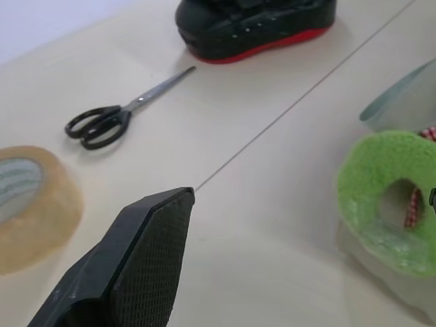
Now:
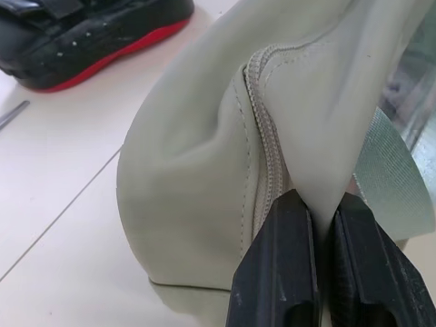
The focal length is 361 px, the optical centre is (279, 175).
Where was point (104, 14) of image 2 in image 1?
[275, 11]
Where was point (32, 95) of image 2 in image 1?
[198, 63]
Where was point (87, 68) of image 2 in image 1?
[248, 51]
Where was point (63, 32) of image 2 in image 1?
[242, 19]
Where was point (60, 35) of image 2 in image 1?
[239, 21]
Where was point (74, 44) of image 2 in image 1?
[247, 30]
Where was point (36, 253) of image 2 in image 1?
[213, 184]
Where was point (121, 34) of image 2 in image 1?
[281, 29]
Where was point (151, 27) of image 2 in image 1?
[304, 28]
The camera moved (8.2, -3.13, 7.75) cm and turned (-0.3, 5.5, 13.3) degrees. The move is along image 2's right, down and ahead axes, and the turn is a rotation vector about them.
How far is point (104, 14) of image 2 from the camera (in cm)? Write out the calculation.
Match in image 1: (275, 11)
Lens distortion: small
Corrected for the turn = (275, 11) rotated by (0.3, -5.5, -13.3) degrees = (202, 16)
Disparity in x = 202 − 104 = 98 px
Pixels from centre = 202 − 279 = -77 px
Depth = (focal length × move right − pixels from centre × move ahead) ÷ disparity = (361 × 8.2 − (-77) × 7.75) ÷ 98 = (2960.2 − (-596.75)) ÷ 98 = 3556.95 ÷ 98 = 36.3 cm
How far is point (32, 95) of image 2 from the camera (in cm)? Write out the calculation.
Match in image 1: (198, 63)
Lens distortion: too large to triangulate
Depth ≈ 38.1 cm
